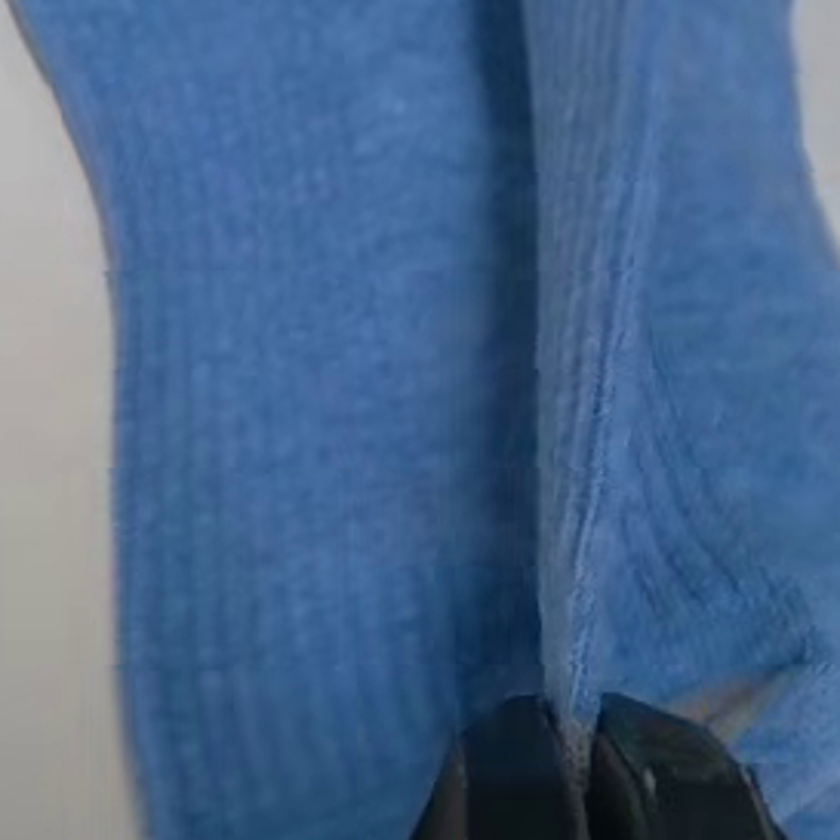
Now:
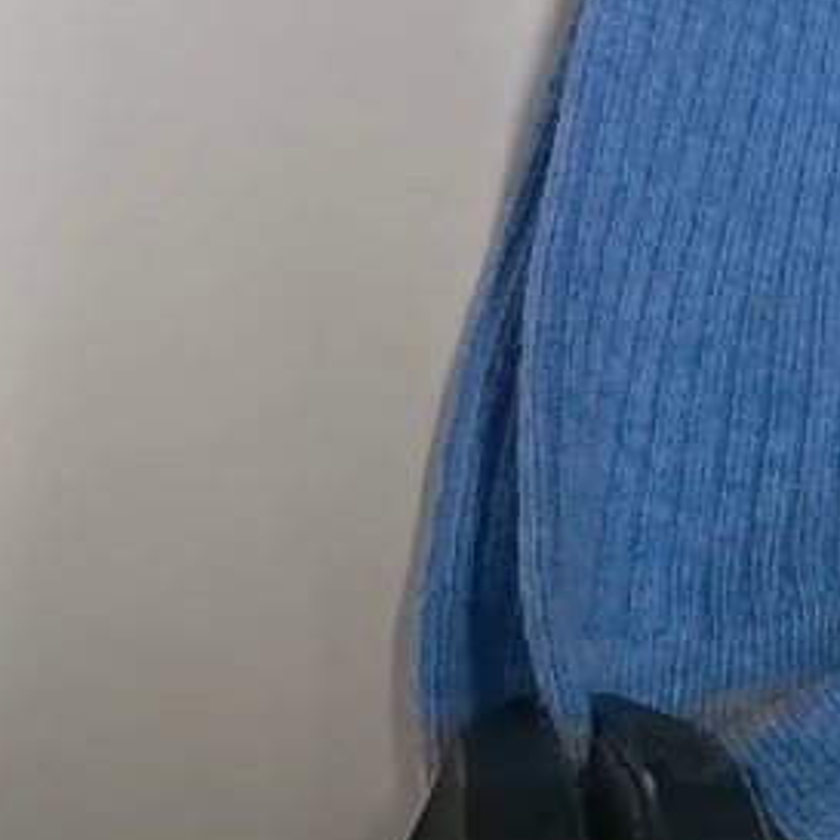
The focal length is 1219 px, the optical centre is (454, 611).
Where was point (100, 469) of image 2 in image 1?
out of view
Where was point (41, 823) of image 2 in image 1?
out of view
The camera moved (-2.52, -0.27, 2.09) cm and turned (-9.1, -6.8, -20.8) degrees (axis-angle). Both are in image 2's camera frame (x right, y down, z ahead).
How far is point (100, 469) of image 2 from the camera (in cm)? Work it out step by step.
Match in image 1: out of view, so can't triangulate
Depth ≈ 12.2 cm
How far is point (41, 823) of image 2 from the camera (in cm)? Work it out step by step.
Match in image 1: out of view, so can't triangulate
Depth ≈ 11.2 cm
